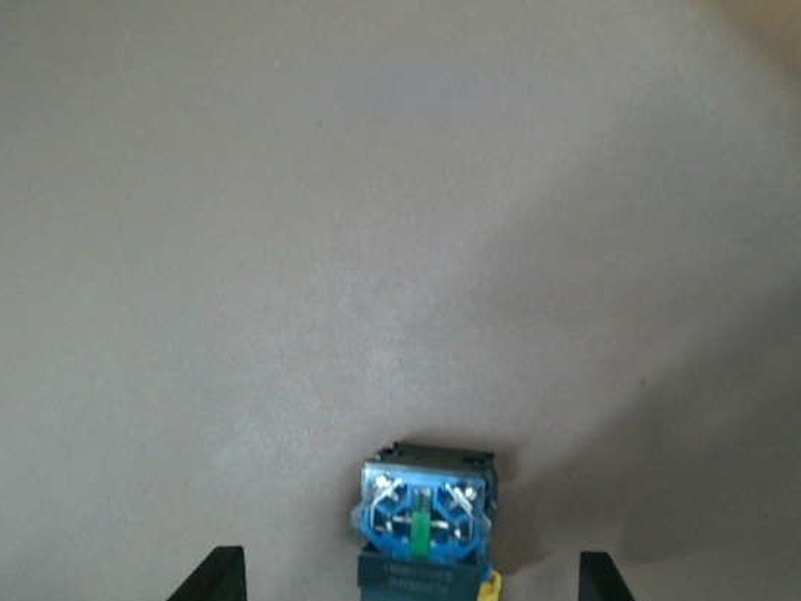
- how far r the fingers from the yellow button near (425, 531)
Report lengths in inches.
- 0.9 inches
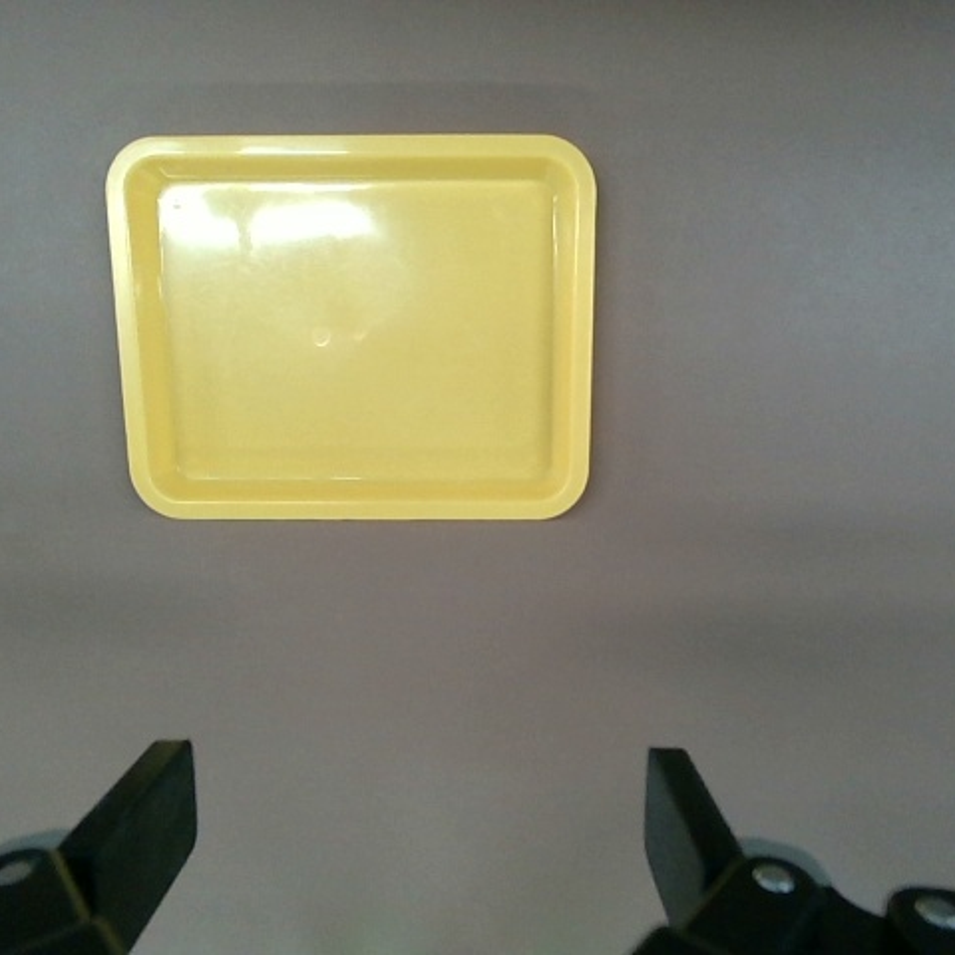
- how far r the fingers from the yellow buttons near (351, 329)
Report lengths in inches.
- 17.6 inches
